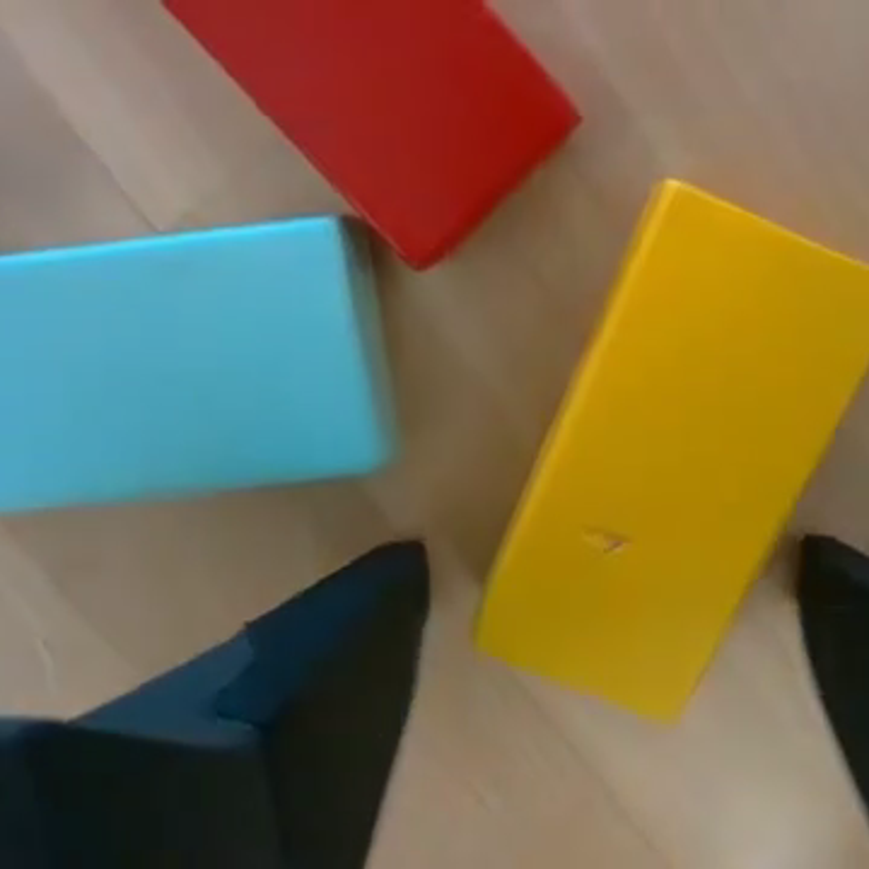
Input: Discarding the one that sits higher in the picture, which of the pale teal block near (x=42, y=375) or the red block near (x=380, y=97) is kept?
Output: The pale teal block
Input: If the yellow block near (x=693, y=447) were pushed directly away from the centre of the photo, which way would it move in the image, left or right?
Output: Right
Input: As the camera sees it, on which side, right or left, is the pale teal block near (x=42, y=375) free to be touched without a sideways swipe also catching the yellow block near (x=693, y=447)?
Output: Left
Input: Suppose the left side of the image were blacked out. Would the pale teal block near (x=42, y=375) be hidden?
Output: Yes
